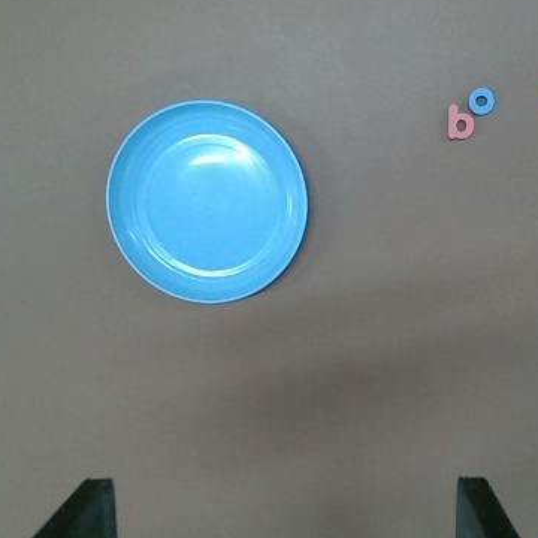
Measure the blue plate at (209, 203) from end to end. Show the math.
Real size ≈ 20.0 cm
Opposite edges: (207, 100), (207, 304)
Size in the image = 304 - 100 = 204 px
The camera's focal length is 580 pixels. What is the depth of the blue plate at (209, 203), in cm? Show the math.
Depth = focal length × real size / size in the image = 580 × 20.0 / 204 = 56.9 cm
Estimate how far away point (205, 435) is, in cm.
63.4
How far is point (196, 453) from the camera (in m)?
0.638
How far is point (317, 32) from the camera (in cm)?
55.8
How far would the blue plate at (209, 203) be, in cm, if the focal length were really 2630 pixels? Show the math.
Depth = focal length × real size / size in the image = 2630 × 20.0 / 204 = 257.8 cm
